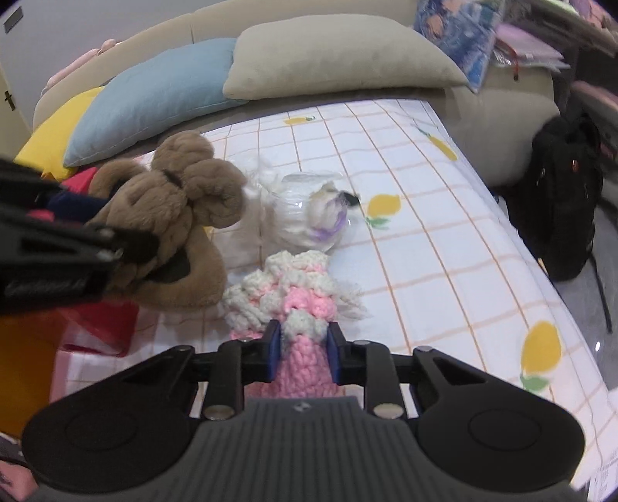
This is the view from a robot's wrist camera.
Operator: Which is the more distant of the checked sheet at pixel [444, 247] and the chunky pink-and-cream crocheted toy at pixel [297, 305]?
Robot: the checked sheet
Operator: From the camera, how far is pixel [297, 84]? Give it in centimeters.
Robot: 42.9 cm
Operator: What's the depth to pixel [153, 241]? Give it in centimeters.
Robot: 14.8 cm
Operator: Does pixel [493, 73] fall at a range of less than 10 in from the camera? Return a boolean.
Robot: false
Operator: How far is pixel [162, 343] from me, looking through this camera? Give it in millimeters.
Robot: 214 mm
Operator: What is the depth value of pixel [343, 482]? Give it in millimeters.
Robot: 36 mm
